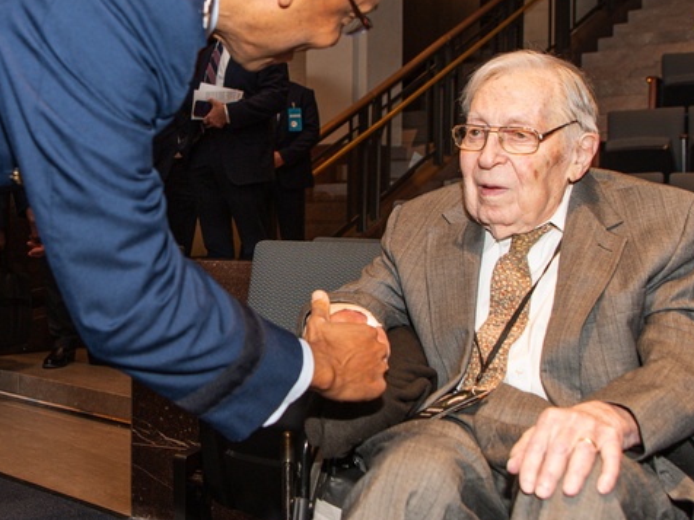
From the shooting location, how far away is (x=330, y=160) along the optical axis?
5.65 meters

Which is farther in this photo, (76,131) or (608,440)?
(608,440)

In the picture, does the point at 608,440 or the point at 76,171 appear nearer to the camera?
the point at 76,171

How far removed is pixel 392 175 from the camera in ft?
26.2

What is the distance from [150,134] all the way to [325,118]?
710cm

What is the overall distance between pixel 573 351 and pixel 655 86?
4.87 meters

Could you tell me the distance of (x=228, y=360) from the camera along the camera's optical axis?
1.15 meters

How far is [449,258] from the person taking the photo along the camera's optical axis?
1961 mm

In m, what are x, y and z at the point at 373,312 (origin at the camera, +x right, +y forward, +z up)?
(0.05, 1.94, -0.10)

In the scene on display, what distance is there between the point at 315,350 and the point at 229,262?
155 centimetres

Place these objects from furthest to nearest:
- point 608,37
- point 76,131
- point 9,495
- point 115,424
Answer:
point 608,37 > point 115,424 > point 9,495 > point 76,131

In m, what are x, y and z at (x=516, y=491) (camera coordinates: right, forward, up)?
(0.25, 1.61, -0.35)

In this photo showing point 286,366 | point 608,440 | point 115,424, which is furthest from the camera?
point 115,424

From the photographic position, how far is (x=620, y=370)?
5.87ft

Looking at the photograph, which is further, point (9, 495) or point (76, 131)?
point (9, 495)

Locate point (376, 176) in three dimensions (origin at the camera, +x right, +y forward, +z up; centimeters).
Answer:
(17, 609, 48)

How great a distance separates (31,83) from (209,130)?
3.95 metres

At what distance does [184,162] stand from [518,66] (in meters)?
3.21

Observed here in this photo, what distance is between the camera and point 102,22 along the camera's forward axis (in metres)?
0.98

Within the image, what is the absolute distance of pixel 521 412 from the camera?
67.6 inches

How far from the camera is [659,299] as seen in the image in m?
1.79

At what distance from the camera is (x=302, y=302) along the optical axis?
8.01ft

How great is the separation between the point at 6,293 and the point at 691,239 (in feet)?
14.5
